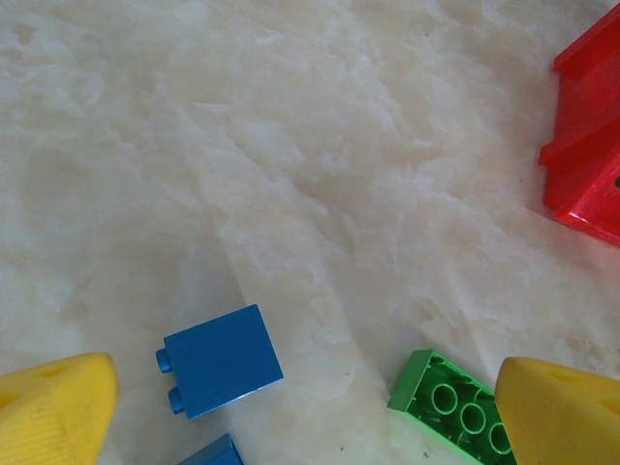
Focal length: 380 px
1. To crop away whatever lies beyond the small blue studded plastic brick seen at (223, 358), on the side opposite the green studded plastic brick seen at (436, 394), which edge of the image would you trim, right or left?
Left
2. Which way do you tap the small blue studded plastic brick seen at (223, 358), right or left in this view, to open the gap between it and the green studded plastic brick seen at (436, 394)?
Left
